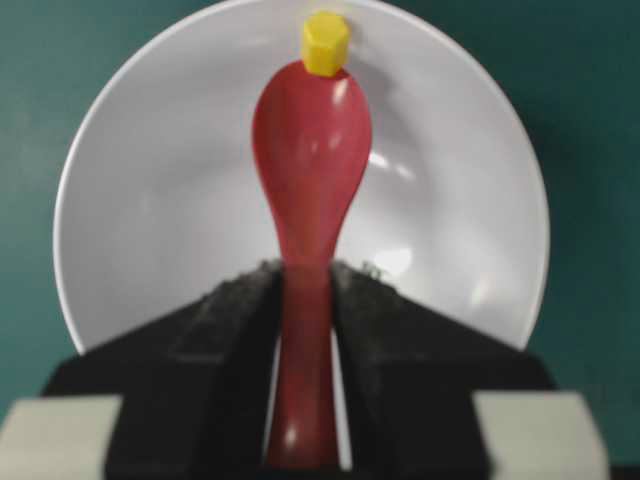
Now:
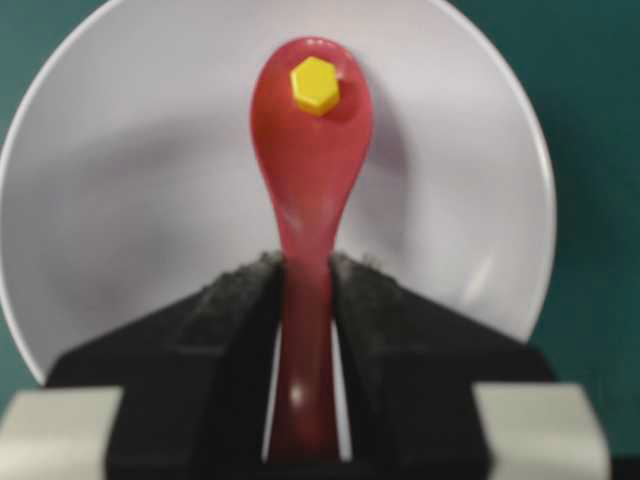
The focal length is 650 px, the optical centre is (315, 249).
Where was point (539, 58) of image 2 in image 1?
[570, 65]
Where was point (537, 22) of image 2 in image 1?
[571, 28]
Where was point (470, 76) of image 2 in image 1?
[487, 112]
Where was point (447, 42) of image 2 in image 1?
[467, 79]
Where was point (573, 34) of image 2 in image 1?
[607, 41]
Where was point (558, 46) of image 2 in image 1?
[590, 53]
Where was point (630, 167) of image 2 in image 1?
out of view
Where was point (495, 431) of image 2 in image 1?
on the gripper
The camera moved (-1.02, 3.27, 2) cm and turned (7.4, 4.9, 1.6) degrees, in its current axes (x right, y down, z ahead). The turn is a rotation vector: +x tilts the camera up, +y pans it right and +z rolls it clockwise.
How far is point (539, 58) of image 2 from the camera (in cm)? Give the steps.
Match in image 1: (570, 65)
Lens distortion: small
Without the rotation = (570, 65) rotated by (-7.4, -4.9, -1.6) degrees = (498, 151)
Shift in y = 151 − 58 = 93 px
Pixels from centre = 151 − 249 = -98 px
Depth = (focal length × move down − pixels from centre × move ahead) ÷ shift = (650 × 3.27 − (-98) × 2) ÷ 93 = (2125.5 − (-196)) ÷ 93 = 2321.5 ÷ 93 = 25.0 cm
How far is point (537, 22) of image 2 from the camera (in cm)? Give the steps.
Match in image 1: (571, 28)
Lens distortion: small
Without the rotation = (571, 28) rotated by (-7.4, -4.9, -1.6) degrees = (497, 117)
Shift in y = 117 − 22 = 95 px
Pixels from centre = 117 − 249 = -132 px
Depth = (focal length × move down − pixels from centre × move ahead) ÷ shift = (650 × 3.27 − (-132) × 2) ÷ 95 = (2125.5 − (-264)) ÷ 95 = 2389.5 ÷ 95 = 25.2 cm
